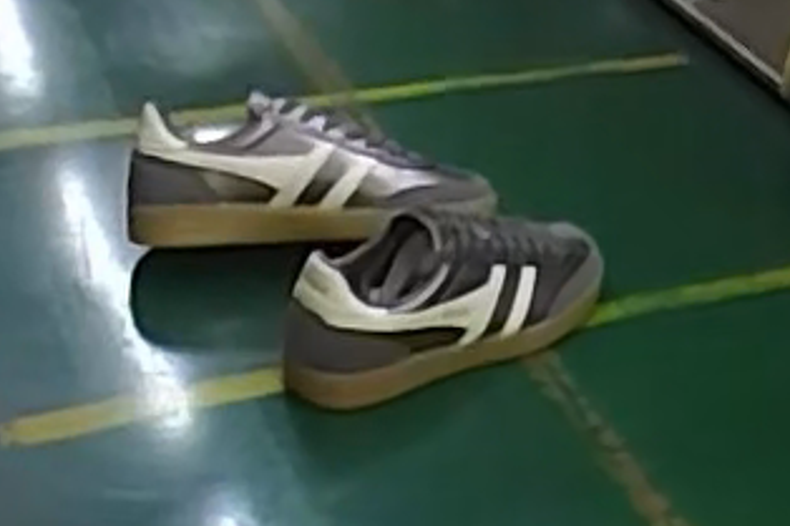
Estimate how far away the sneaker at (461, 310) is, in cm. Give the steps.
Edges: (282, 351), (599, 247)
Physical size across the line of sight: about 22.6 cm
Apparent size = sqrt((599 - 282)^2 + (351 - 247)^2) = 334 px
Focal length: about 1520 px
Distance = focal length * physical size / apparent size = 1520 * 22.6 / 334 = 102.9 cm
